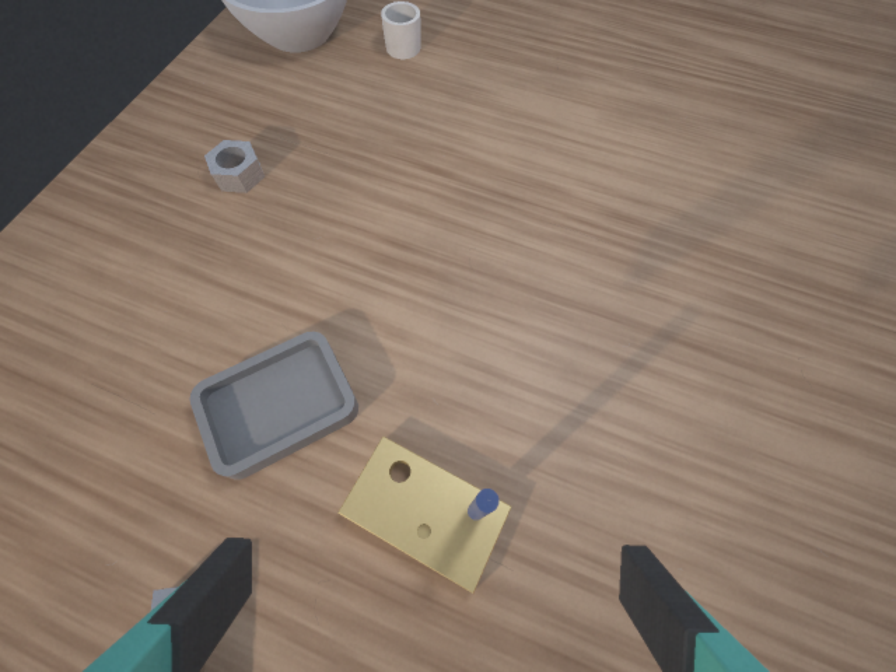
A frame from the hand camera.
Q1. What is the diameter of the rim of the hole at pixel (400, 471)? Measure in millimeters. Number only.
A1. 11

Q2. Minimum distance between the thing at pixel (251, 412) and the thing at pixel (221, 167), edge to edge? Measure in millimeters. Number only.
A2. 131

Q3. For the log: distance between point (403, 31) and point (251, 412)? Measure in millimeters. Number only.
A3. 319

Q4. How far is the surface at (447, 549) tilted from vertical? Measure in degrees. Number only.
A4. 90

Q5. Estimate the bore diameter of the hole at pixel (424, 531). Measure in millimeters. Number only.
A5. 7

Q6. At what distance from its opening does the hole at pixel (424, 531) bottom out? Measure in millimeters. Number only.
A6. 4

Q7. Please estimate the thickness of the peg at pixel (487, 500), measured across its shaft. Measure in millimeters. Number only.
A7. 9

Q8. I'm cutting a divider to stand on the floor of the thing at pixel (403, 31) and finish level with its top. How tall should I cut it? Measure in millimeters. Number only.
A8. 24

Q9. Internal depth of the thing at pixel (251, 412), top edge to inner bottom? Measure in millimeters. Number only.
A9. 8

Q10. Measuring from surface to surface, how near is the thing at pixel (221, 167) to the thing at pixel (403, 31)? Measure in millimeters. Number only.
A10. 151

